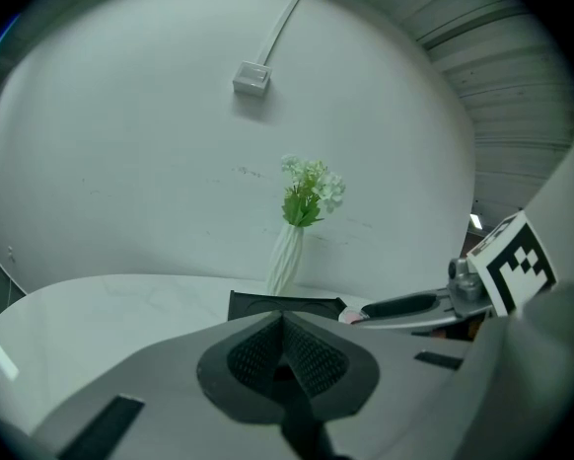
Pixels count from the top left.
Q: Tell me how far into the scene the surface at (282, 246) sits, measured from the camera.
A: about 13.0 inches
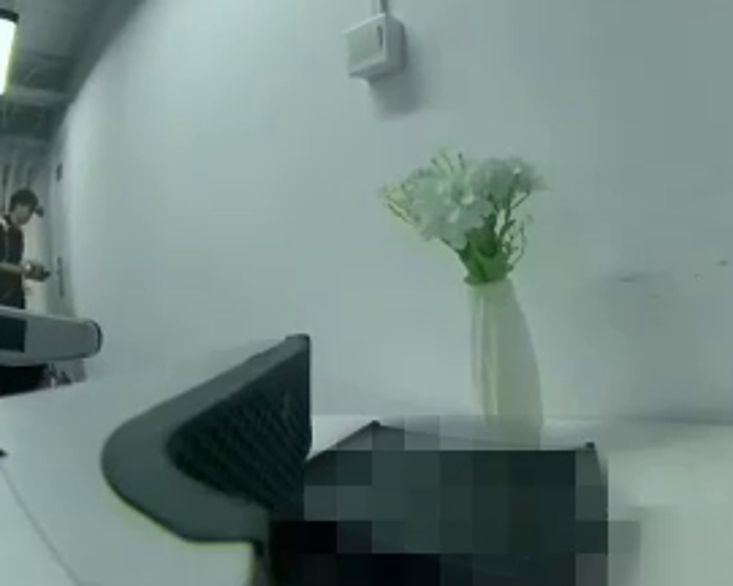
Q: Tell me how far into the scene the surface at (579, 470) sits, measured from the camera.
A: about 11.8 inches
